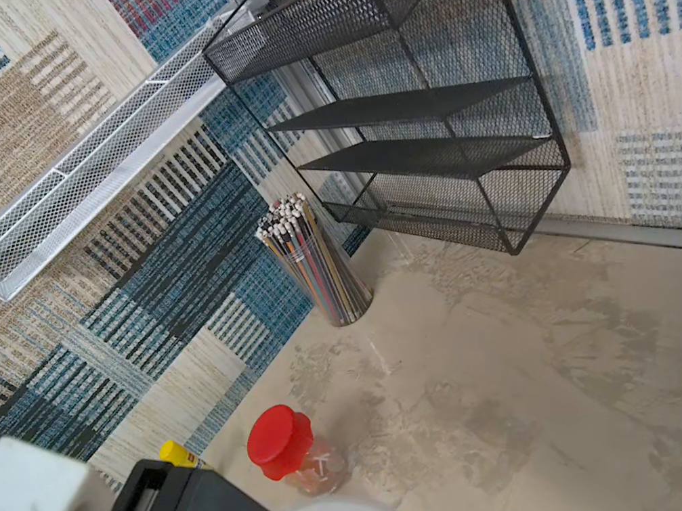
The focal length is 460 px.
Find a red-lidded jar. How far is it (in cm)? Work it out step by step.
Position in the image: (294, 459)
Edge pixels: (270, 479), (314, 436)
Span in the image = sqrt((314 - 270)^2 + (479 - 436)^2) = 62 px
Physical span: about 6.2 cm
Distance from the camera = focal length * physical span / span in the image = 460 * 6.2 / 62 = 46.0 cm
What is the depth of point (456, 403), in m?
0.507
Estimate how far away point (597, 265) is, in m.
0.514
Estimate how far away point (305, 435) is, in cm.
48.3
